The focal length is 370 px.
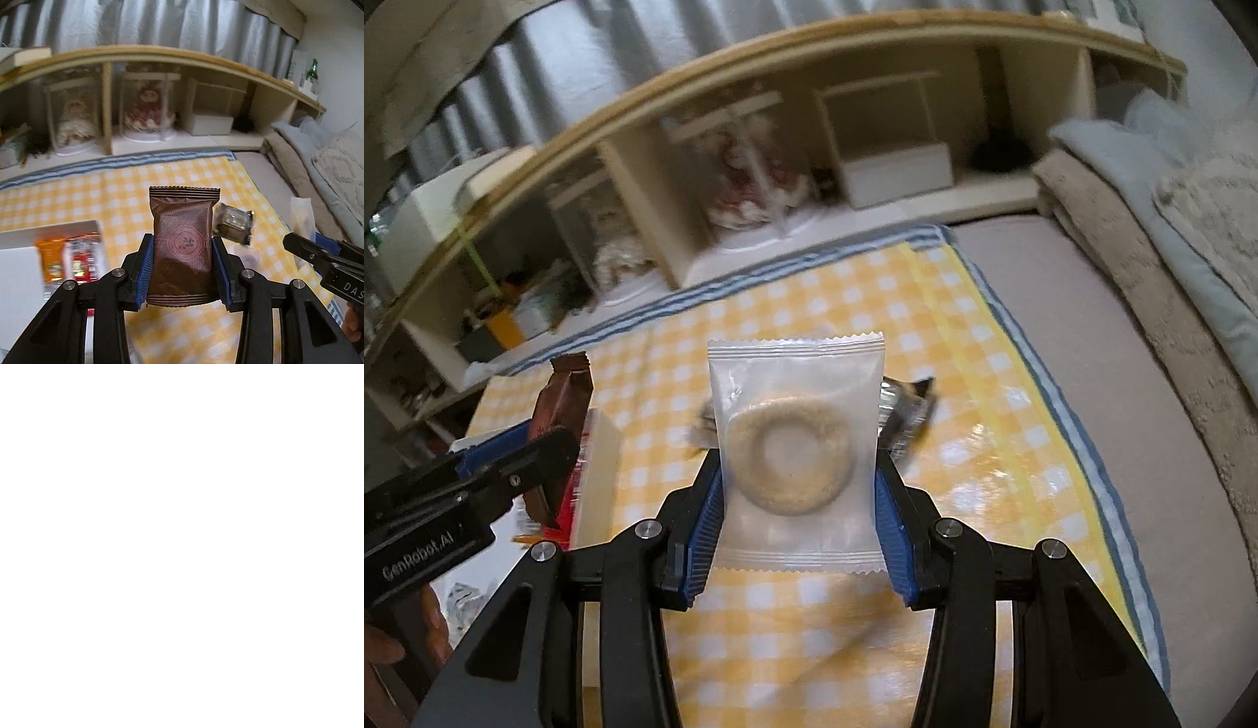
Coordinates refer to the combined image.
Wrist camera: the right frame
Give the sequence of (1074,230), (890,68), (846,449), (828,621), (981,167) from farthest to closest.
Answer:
(981,167) → (890,68) → (1074,230) → (828,621) → (846,449)

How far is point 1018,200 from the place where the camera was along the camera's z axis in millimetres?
434

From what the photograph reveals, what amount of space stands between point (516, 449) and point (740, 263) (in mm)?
409

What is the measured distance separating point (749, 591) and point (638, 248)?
1.628 feet

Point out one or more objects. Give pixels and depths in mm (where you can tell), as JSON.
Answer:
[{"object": "brown snack packet", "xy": [562, 401], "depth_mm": 155}, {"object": "grey mat", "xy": [1100, 390], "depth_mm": 252}, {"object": "pale ring biscuit", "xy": [795, 449]}]

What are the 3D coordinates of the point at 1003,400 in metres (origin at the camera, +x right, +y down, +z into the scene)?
(0.153, 0.028, 0.263)

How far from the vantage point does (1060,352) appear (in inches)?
11.34

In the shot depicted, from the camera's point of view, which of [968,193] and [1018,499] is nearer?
[1018,499]

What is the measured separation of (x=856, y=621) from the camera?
0.627 ft

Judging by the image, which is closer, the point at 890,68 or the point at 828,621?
the point at 828,621

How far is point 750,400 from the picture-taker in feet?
0.363

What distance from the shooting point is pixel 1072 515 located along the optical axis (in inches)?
7.32

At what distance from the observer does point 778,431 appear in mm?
109

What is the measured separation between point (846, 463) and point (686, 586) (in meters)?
0.060

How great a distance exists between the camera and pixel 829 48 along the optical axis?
297 mm

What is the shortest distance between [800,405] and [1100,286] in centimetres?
41.6

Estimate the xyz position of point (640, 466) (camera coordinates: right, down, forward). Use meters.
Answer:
(-0.160, 0.097, 0.310)

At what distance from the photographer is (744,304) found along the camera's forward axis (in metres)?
0.410
